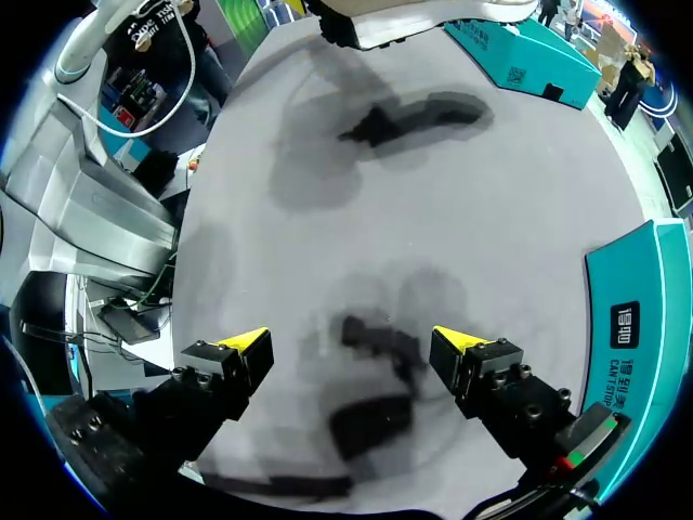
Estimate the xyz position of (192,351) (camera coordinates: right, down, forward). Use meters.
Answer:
(-0.060, 0.039, 0.065)

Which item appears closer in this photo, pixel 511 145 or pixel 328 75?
pixel 511 145

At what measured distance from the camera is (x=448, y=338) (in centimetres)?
9.5

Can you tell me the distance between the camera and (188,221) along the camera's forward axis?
1.035 ft

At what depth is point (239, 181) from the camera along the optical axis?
316 millimetres

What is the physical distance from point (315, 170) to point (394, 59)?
1.131 ft

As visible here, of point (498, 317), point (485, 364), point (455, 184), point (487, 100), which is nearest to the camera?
point (485, 364)

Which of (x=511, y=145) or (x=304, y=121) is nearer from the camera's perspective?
(x=511, y=145)

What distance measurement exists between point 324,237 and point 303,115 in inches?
9.16

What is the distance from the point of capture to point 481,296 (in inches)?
8.58

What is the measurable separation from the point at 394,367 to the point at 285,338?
0.407ft

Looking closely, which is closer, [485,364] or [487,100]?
[485,364]

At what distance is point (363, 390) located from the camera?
0.209m

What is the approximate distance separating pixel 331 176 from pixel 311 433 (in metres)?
0.323

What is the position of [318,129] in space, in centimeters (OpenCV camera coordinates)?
(-5.1, -18.6, 32.1)

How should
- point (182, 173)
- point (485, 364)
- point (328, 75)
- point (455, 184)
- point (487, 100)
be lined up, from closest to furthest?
point (485, 364)
point (455, 184)
point (487, 100)
point (328, 75)
point (182, 173)

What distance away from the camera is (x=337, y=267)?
253mm

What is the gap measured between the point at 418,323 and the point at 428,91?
1.222ft

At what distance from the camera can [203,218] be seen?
1.018ft

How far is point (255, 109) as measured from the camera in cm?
37.2

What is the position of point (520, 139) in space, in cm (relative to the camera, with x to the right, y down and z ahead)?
(27.4, -17.8, 26.5)

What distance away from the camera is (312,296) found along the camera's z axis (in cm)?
24.8

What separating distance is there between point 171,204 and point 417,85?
889mm
